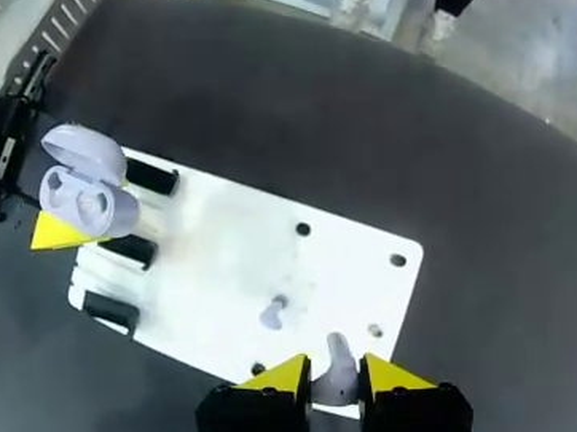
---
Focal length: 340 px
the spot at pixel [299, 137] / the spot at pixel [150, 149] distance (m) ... 0.138
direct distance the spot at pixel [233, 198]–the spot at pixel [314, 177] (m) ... 0.069
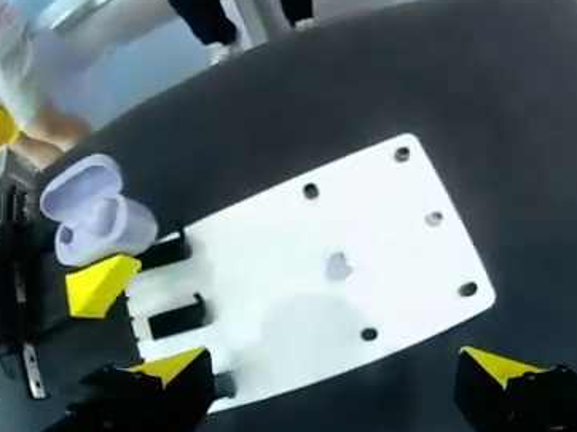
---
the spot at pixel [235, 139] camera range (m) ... 0.316
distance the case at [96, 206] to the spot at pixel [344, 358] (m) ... 0.189
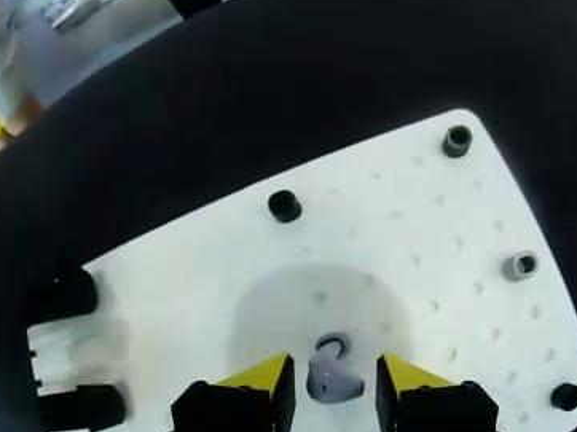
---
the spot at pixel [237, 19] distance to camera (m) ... 0.216
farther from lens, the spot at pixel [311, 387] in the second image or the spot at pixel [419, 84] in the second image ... spot at pixel [419, 84] in the second image
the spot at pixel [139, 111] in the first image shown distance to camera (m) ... 0.301
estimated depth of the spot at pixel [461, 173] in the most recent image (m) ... 0.128
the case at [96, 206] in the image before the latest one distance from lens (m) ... 0.141
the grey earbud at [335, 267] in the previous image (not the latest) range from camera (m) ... 0.247
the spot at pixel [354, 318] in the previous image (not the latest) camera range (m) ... 0.233
